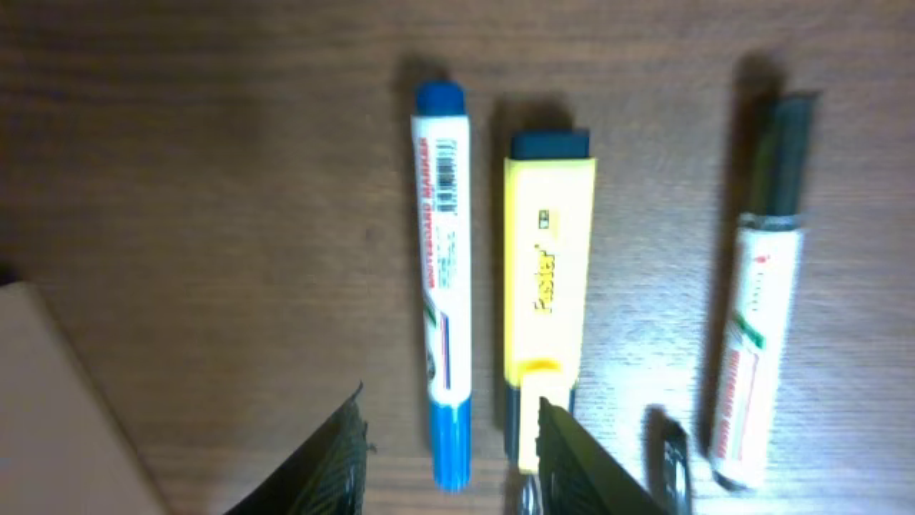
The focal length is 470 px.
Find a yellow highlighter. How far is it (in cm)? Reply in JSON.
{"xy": [551, 166], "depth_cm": 13.0}
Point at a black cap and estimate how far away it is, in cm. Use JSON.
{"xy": [779, 163], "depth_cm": 12.9}
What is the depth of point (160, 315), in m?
0.166
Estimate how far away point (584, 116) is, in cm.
13.9
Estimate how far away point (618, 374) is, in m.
0.169
